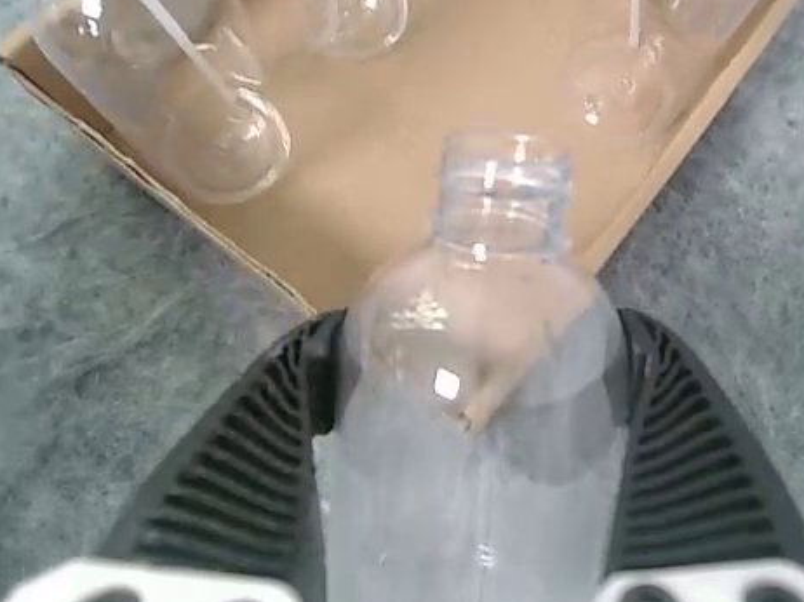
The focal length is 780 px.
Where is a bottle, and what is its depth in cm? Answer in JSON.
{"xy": [472, 453], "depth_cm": 11.6}
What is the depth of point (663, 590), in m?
0.077
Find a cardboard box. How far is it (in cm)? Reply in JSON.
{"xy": [481, 53], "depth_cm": 26.7}
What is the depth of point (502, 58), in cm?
26.7
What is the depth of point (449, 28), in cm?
27.0
